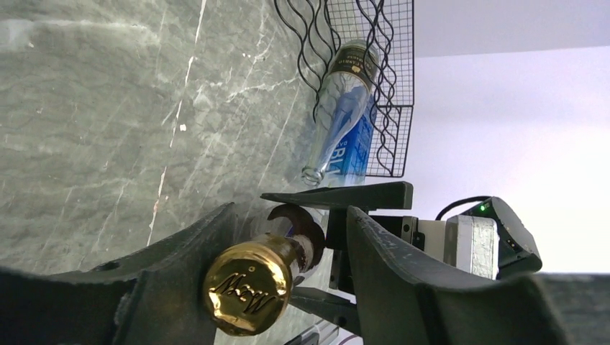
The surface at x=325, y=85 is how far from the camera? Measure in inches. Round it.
20 inches

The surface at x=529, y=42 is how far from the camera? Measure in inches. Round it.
30 inches

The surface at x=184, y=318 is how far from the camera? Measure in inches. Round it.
3 inches

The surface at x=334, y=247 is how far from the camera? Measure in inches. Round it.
12 inches

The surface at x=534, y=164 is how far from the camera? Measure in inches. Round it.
28 inches

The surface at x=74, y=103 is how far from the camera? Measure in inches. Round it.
7 inches

